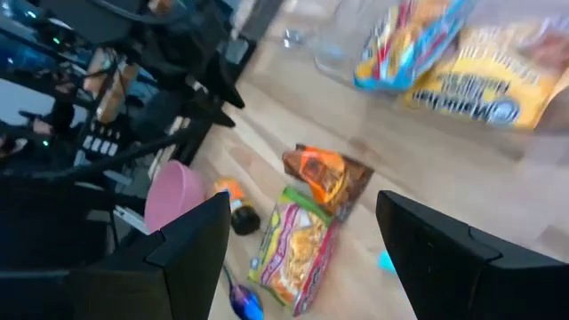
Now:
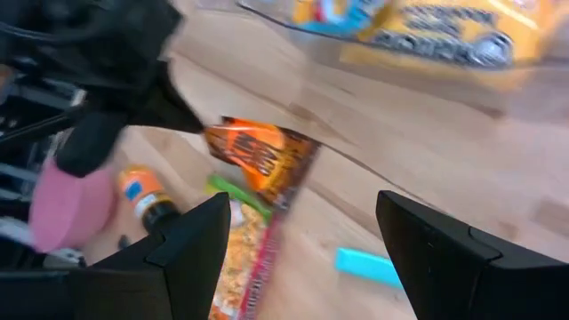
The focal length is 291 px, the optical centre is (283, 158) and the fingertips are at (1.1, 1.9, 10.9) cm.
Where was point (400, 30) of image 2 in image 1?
[436, 90]
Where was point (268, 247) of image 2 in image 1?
[327, 246]
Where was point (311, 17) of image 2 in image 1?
[371, 75]
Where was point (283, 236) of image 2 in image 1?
[339, 239]
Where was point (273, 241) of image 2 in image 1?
[331, 242]
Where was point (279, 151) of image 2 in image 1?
[340, 173]
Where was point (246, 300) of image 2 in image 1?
[308, 284]
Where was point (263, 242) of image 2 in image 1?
[324, 242]
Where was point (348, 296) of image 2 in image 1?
[388, 291]
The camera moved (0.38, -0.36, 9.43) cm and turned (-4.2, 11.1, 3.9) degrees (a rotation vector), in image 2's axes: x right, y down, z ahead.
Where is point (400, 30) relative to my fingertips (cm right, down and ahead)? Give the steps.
In image 1: (436, 90)
Lens distortion: small
With the camera's turn undone = (436, 90) rotated by (4.2, -11.1, -3.9) degrees = (367, 65)
Shift in y = 65 − 30 = 35 px
Pixels from centre = 65 − 158 = -93 px
Depth = (focal length × move down − pixels from centre × move ahead) ÷ shift = (291 × (-0.36) − (-93) × 9.43) ÷ 35 = (-104.76 − (-876.99)) ÷ 35 = 772.23 ÷ 35 = 22.1 cm
Right of the camera = (x − centre x) × depth ÷ focal length = (400 − 283) × 22.1 ÷ 291 = 8.9 cm
Down from the camera = (y − centre y) × depth ÷ focal length = (30 − 158) × 22.1 ÷ 291 = -9.7 cm
Offset = (right, down, depth) − fingertips = (8.9, -9.7, 22.1) − (1.1, 1.9, 10.9) = (7.8, -11.6, 11.2) cm
If I closed now, would that point be between the fingertips? no
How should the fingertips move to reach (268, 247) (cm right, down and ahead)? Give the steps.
In image 1: (327, 246)
Lens distortion: small
With the camera's turn undone = (327, 246) rotated by (4.2, -11.1, -3.9) degrees = (275, 221)
Shift in y = 221 − 247 = -26 px
Pixels from centre = 221 − 158 = 63 px
Depth = (focal length × move down − pixels from centre × move ahead) ÷ shift = (291 × (-0.36) − 63 × 9.43) ÷ (-26) = (-104.76 − 594.09) ÷ (-26) = -698.85 ÷ (-26) = 26.9 cm
Right of the camera = (x − centre x) × depth ÷ focal length = (268 − 283) × 26.9 ÷ 291 = -1.4 cm
Down from the camera = (y − centre y) × depth ÷ focal length = (247 − 158) × 26.9 ÷ 291 = 8.2 cm
Offset = (right, down, depth) − fingertips = (-1.4, 8.2, 26.9) − (1.1, 1.9, 10.9) = (-2.5, 6.3, 16.0) cm
If I closed now, would that point be between the fingertips? no
